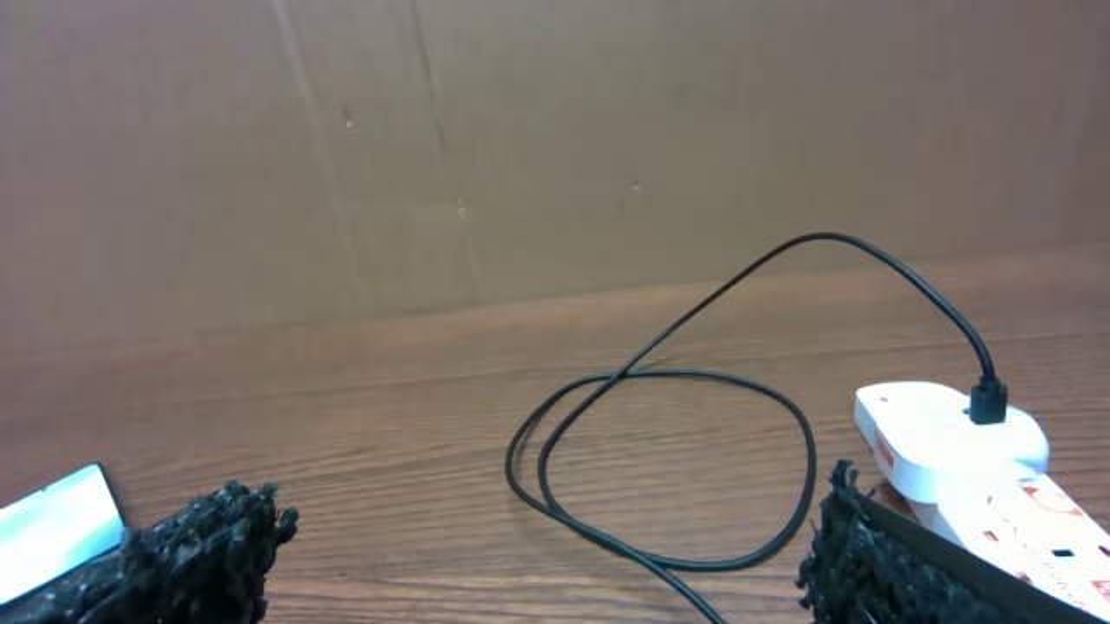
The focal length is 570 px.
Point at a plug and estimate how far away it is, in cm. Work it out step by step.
Position in the image: (989, 392)
Endpoints: (988, 378), (988, 423)
Apparent size = 423 − 378 = 45 px
Physical size ≈ 2.2 cm
Distance = focal length × physical size / apparent size = 570 × 2.2 / 45 = 27.9 cm
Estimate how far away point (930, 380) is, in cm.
39.9
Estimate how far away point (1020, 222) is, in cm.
55.9
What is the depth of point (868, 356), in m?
0.438
